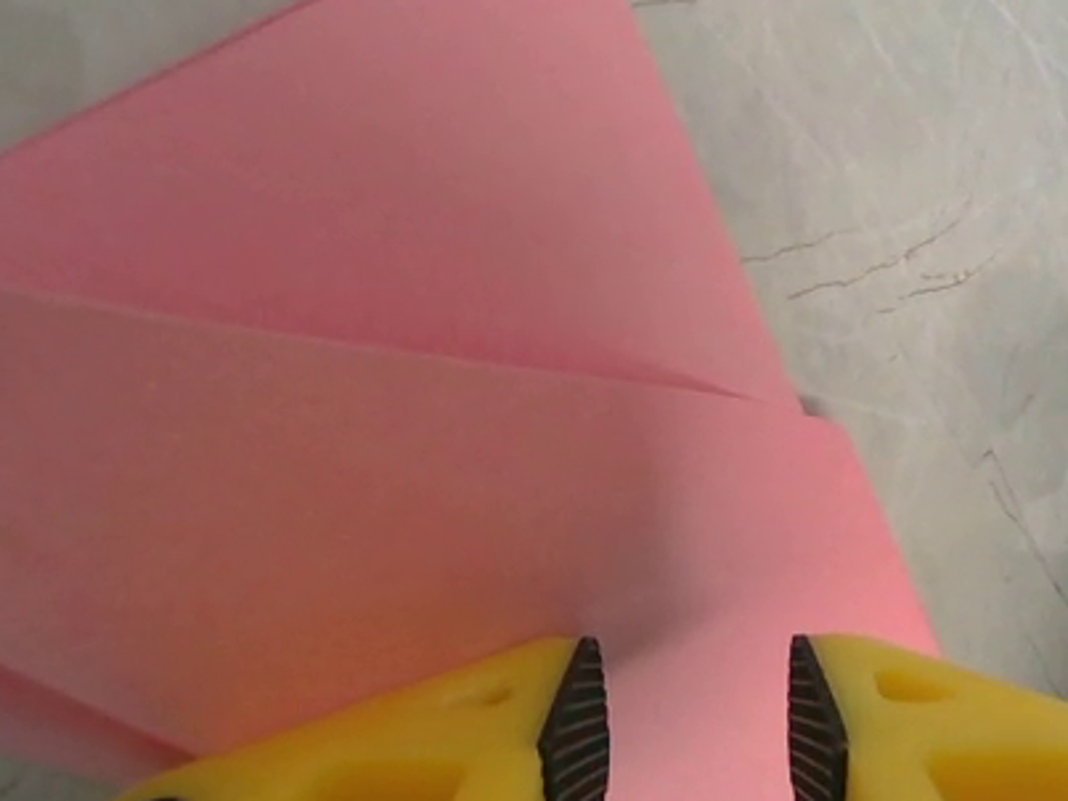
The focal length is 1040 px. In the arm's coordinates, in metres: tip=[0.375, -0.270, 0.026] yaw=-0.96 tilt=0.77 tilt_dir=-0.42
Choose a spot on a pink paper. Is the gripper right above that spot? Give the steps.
Pink paper: pixel (223, 534)
Going straight down, the gripper lands at: (638, 658)
Error right in the picture ≈ -0.036 m
Error up in the picture ≈ 0.019 m
Picture right, in the arm's axes = (cos(yaw), sin(yaw)) = (cos(-0.96), sin(-0.96)) = (0.574, -0.819)
Picture up, in the arm's axes = (-sin(yaw), cos(yaw)) = (0.819, 0.574)
Move = error right × picture right + error up × picture up = -0.036 × (0.574, -0.819) + 0.019 × (0.819, 0.574) = (-0.005, 0.040) m
New position = tip + move = (0.375, -0.270) + (-0.005, 0.040) = (0.370, -0.230) m
Length of the move = √((-0.005)² + 0.040²) = 0.040 m
Lined up (within 0.02 m)? 0.040 ≥ 0.02, so no
